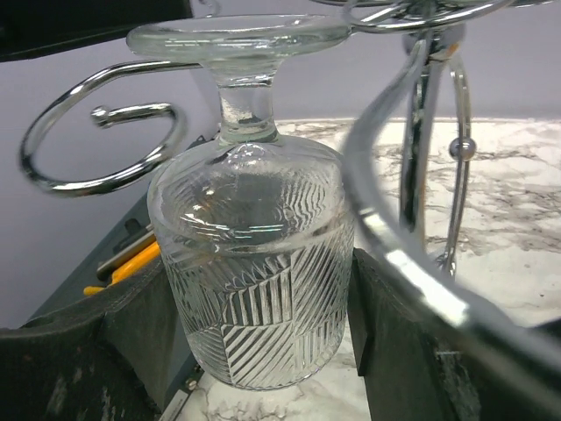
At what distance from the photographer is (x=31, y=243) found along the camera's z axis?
527mm

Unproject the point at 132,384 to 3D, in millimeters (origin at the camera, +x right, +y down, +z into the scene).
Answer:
(-41, 47, 94)

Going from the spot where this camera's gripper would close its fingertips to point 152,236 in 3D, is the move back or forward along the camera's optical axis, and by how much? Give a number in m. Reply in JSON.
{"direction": "forward", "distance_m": 0.341}

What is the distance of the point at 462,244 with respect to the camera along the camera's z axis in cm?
39.9

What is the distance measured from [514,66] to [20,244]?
2.503 feet

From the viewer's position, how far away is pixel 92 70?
1.889 ft

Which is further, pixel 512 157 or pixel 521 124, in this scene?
pixel 521 124

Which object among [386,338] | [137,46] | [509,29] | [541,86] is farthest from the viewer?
[541,86]

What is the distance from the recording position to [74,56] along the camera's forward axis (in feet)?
1.80

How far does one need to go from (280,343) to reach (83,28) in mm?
148

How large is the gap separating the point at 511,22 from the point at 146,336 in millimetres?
547

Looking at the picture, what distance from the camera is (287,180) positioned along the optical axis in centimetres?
9.8

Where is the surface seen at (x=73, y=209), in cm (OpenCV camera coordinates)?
(-35.5, -0.6, 57.5)

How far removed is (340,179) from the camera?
0.10 m

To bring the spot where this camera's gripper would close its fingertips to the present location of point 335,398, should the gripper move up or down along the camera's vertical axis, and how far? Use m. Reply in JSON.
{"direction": "down", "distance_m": 0.161}

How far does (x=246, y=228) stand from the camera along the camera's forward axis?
0.09 metres

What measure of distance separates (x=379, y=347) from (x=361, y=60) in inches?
21.68

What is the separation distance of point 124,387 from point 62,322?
0.086ft

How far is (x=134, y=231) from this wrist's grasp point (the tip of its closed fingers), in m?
0.44

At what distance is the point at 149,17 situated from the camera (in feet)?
0.48

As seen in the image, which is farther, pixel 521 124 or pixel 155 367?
pixel 521 124

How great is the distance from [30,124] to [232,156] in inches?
21.97

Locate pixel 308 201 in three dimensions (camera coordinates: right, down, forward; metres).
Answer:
(0.007, -0.003, 0.097)

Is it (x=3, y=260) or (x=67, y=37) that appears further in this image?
(x=3, y=260)

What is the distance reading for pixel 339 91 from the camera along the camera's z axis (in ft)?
2.05

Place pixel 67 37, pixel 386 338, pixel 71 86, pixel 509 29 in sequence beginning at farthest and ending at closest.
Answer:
pixel 71 86 → pixel 509 29 → pixel 67 37 → pixel 386 338

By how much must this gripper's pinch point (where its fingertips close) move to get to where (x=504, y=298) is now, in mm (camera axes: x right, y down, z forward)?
(229, 67, 194)
